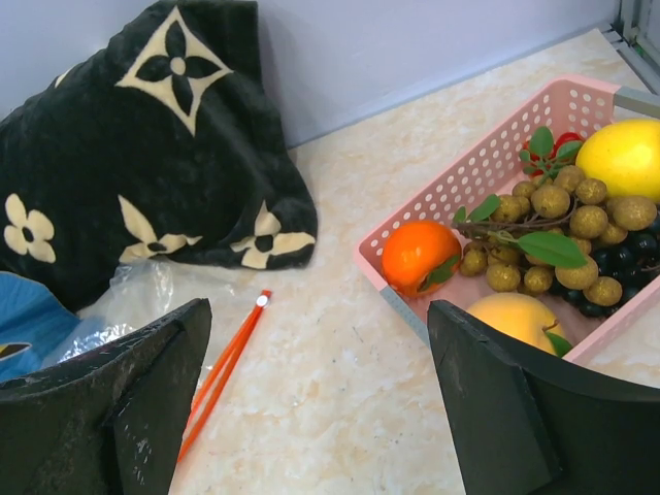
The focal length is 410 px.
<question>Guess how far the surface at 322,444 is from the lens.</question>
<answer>40.1 cm</answer>
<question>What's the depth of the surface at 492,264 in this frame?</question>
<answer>35.3 cm</answer>
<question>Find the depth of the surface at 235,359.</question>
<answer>50.3 cm</answer>
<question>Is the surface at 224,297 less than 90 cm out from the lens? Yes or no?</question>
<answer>yes</answer>
